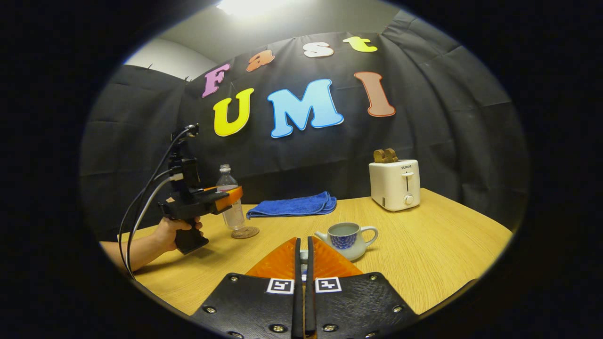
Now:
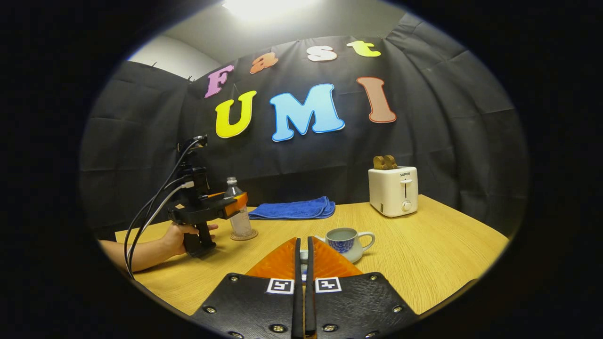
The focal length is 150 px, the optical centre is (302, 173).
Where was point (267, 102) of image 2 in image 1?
[265, 99]
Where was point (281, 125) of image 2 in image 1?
[280, 122]
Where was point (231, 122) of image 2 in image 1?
[229, 120]
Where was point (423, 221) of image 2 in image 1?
[426, 215]
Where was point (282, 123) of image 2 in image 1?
[281, 119]
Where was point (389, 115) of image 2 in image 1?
[388, 109]
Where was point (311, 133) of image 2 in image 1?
[310, 128]
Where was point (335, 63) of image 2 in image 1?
[332, 59]
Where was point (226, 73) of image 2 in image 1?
[223, 72]
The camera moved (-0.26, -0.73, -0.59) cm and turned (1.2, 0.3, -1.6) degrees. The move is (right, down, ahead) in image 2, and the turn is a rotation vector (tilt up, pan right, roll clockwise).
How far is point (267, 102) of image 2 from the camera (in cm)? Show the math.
In image 1: (265, 99)
Lens distortion: too large to triangulate
Depth by eye ≈ 72.1 cm
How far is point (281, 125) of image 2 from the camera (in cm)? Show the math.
In image 1: (280, 122)
Lens distortion: too large to triangulate
Depth by eye ≈ 69.2 cm
